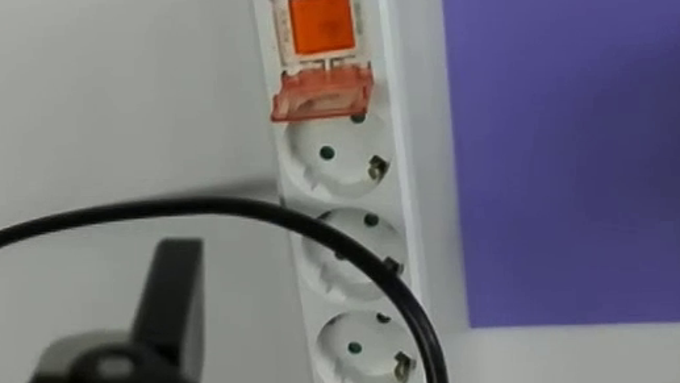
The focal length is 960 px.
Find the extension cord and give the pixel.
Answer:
(349,207)

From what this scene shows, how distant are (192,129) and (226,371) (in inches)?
4.54

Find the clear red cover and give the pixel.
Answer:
(322, 91)

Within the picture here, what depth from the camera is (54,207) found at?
16.55 inches

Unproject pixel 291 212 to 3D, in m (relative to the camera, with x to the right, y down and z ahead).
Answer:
(-0.019, 0.008, 0.374)

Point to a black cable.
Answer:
[178,207]

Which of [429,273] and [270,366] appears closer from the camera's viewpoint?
[429,273]

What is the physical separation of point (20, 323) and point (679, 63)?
306 mm

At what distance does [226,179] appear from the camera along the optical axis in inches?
15.91

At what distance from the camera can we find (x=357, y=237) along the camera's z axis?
37.7cm

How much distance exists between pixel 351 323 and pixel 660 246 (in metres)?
0.126

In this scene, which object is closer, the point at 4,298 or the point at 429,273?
the point at 429,273

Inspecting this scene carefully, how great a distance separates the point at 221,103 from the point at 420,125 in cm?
8.1

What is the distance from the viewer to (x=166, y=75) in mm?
392

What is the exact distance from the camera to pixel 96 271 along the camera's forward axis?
1.407 ft

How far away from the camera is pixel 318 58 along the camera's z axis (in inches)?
13.70

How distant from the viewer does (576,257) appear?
39.7cm

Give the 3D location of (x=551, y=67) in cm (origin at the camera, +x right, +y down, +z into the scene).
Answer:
(8.0, -4.7, 37.1)

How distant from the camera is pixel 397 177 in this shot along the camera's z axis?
36.1 cm
